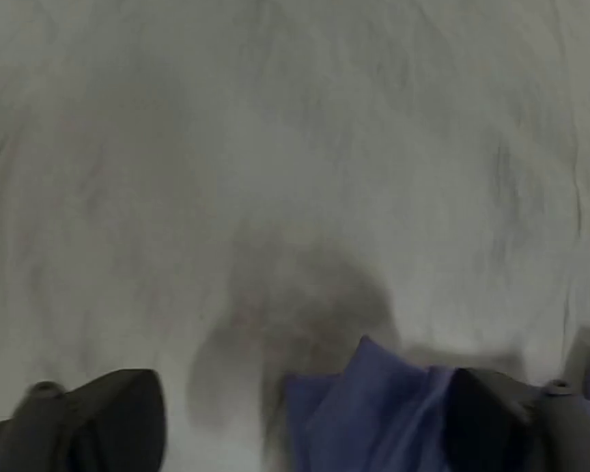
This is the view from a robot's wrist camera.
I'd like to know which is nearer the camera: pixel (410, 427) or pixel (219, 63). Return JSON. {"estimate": "pixel (410, 427)"}
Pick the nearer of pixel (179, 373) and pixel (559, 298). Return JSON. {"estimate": "pixel (179, 373)"}
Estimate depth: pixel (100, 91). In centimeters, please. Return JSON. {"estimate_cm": 15.1}
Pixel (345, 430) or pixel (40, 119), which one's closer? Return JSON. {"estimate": "pixel (345, 430)"}
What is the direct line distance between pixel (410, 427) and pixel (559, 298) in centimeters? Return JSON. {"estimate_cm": 9.3}
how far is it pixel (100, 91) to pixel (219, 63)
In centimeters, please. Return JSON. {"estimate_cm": 5.6}
